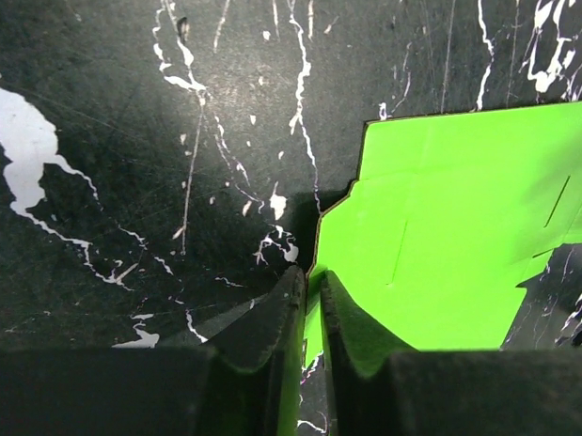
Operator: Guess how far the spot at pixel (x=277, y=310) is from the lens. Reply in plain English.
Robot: It's 9.6 cm away.
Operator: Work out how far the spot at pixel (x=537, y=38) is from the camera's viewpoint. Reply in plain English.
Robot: Around 15.3 cm.
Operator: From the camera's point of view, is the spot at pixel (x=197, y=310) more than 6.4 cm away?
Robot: Yes
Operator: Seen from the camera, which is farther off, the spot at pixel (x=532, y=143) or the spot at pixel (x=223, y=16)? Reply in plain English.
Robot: I'd go with the spot at pixel (x=532, y=143).
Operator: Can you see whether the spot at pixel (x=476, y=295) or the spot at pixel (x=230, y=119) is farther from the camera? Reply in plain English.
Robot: Looks like the spot at pixel (x=476, y=295).
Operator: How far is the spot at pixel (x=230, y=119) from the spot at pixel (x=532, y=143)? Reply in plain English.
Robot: Straight line: 15.0 cm.
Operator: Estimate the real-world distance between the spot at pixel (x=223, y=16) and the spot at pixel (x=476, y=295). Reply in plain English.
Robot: I'd say 20.9 cm.
